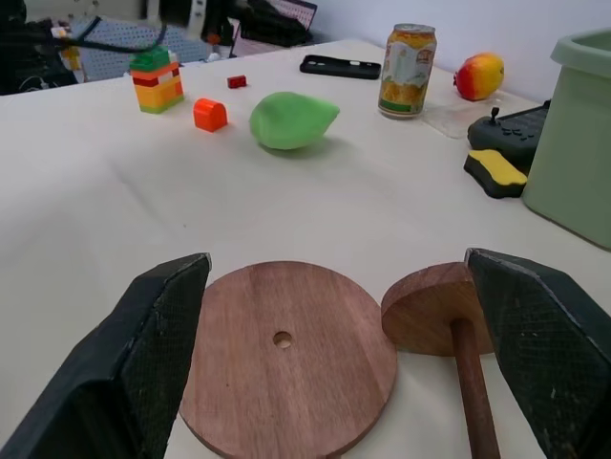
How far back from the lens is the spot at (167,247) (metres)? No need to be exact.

0.31 metres

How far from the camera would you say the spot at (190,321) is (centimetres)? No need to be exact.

9 centimetres

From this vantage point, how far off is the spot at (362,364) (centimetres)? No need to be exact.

22 centimetres

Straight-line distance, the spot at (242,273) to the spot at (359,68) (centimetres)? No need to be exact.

55 centimetres

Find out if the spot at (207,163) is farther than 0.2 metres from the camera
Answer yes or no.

yes

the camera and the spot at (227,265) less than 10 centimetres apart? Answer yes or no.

no

